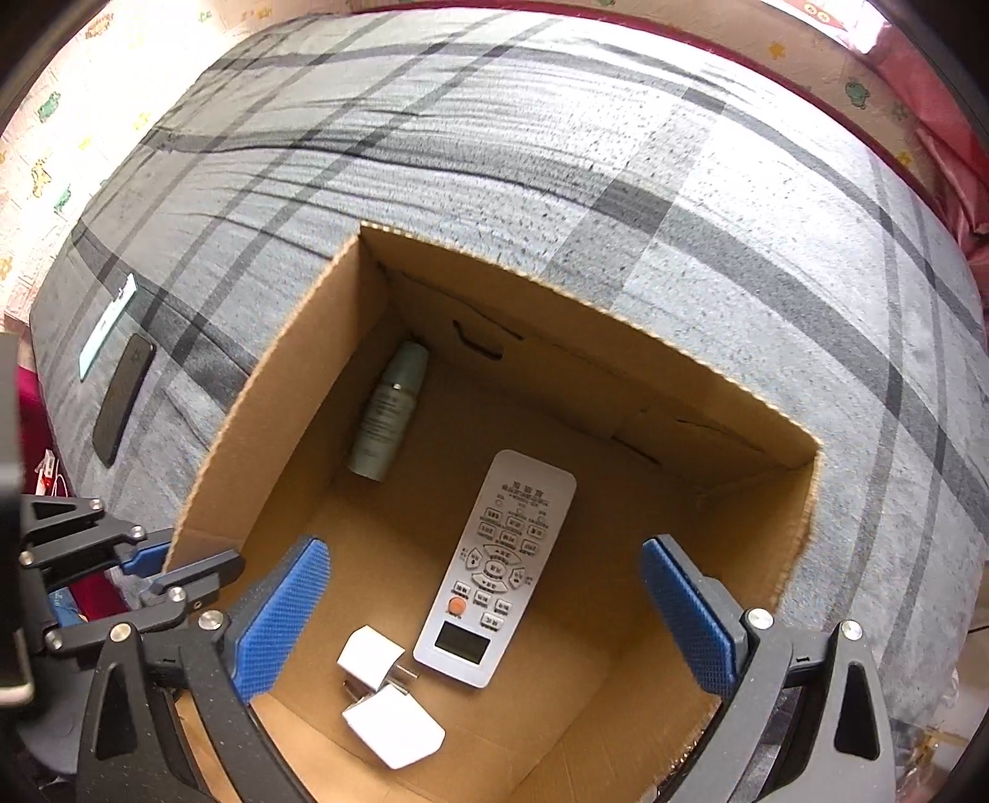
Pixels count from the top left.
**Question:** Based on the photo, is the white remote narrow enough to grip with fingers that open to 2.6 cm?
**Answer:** No.

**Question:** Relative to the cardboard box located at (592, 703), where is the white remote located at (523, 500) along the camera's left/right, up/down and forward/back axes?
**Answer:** 4.3 cm left, 12.6 cm up and 2.1 cm forward.

